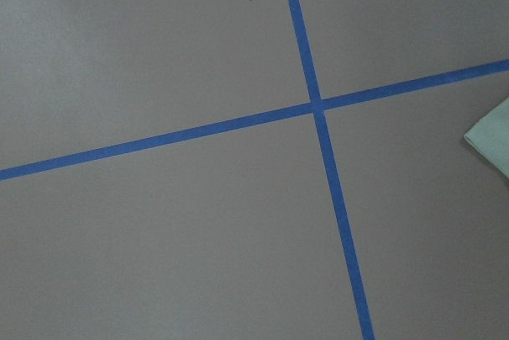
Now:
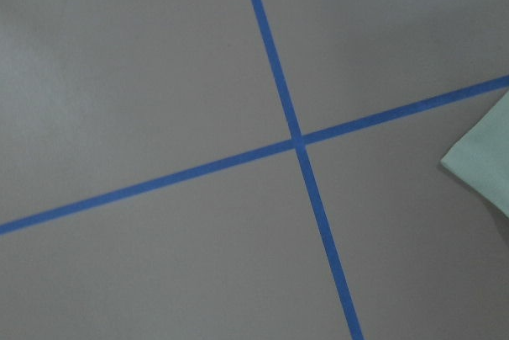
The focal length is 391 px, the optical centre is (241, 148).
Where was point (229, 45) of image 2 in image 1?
[251, 0]
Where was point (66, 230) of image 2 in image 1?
[70, 181]
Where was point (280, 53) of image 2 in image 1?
[304, 11]
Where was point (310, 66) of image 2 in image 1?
[335, 27]
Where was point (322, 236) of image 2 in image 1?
[335, 205]
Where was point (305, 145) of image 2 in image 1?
[323, 109]
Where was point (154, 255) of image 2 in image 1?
[159, 212]
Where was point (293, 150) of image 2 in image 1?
[311, 114]
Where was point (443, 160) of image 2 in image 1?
[466, 135]
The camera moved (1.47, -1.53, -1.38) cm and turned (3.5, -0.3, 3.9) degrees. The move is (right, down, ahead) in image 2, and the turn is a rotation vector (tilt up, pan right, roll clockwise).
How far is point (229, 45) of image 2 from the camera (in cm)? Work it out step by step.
Match in image 1: (251, 0)
Lens distortion: small
With the camera's turn undone = (251, 0) rotated by (-3.5, 0.3, -3.9) degrees = (244, 26)
Shift in y = 26 - 45 = -19 px
Pixels from centre = 26 - 148 = -122 px
Depth = (focal length · move down - pixels from centre · move ahead) / shift = (391 · (-1.53) - (-122) · (-1.38)) / (-19) = (-598.23 - 168.36) / (-19) = -766.59 / (-19) = 40.3 cm
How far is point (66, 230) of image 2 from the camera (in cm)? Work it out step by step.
Match in image 1: (70, 181)
Lens distortion: small
With the camera's turn undone = (70, 181) rotated by (-3.5, 0.3, -3.9) degrees = (75, 217)
Shift in y = 217 - 230 = -13 px
Pixels from centre = 217 - 148 = 69 px
Depth = (focal length · move down - pixels from centre · move ahead) / shift = (391 · (-1.53) - 69 · (-1.38)) / (-13) = (-598.23 - (-95.22)) / (-13) = -503.01 / (-13) = 38.7 cm
